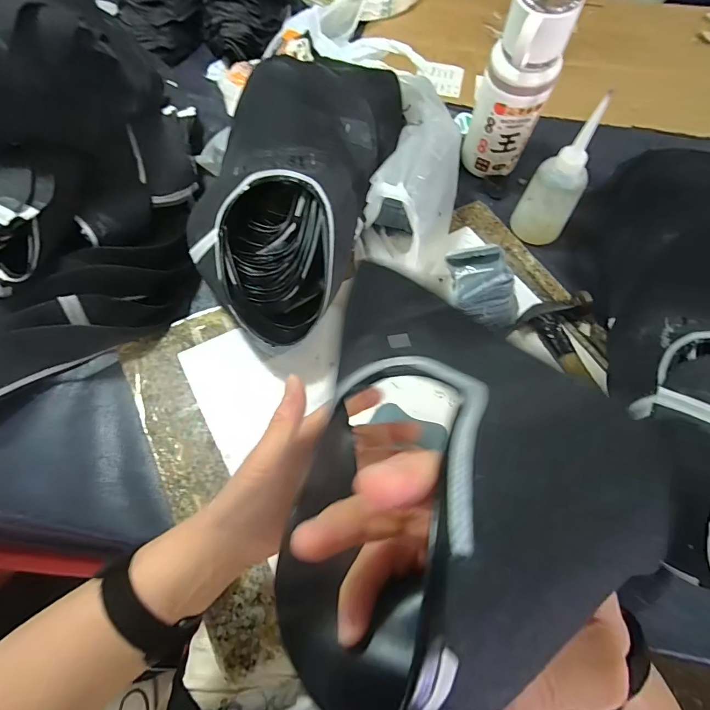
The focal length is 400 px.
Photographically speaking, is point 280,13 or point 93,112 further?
point 280,13

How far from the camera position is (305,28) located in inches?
26.67

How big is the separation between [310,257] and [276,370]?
4.82 inches

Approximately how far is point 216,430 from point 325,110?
348 millimetres

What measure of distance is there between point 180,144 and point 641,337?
0.58m

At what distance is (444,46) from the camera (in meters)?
0.76

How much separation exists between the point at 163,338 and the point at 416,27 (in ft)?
2.54

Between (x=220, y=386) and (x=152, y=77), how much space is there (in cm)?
42.5

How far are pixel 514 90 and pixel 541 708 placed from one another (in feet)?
1.79

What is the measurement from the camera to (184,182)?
0.52 metres

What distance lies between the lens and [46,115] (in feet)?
1.31

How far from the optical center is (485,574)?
0.10 meters

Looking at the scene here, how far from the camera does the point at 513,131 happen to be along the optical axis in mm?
507

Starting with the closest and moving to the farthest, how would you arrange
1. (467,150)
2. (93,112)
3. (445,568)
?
(445,568), (93,112), (467,150)

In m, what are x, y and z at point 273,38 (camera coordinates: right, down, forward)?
(-0.137, -0.533, 0.679)

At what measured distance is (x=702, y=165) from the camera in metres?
0.49

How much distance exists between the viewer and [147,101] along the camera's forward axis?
50.7 centimetres

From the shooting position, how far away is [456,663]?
0.10 m

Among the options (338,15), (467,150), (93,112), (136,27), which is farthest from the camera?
(338,15)

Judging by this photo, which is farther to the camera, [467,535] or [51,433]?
[51,433]

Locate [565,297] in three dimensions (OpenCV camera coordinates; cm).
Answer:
(25.3, -6.9, 48.4)

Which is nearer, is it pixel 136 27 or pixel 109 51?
pixel 109 51

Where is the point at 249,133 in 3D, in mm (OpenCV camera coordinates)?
(-112, -237, 432)
